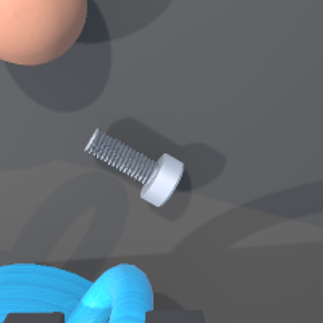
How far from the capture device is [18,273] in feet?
0.686

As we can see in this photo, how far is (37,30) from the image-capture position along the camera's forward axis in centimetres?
16.0

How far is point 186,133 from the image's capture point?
199 mm

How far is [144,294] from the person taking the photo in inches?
5.98

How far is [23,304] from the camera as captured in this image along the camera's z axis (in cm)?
19.2

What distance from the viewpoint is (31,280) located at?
205mm

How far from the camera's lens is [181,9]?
187mm

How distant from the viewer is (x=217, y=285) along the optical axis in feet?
0.707
